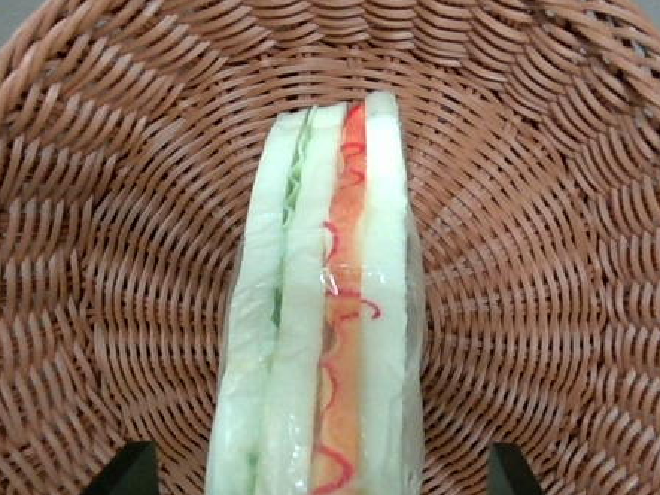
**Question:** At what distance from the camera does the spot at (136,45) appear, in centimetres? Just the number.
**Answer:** 20.8

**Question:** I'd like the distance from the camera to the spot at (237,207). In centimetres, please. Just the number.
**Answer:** 24.0

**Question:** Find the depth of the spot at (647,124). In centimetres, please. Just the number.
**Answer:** 18.1

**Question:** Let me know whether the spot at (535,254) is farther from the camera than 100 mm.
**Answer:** Yes

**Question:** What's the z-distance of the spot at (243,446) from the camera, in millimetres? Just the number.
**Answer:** 136

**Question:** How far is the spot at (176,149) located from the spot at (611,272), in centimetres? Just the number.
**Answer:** 18.2

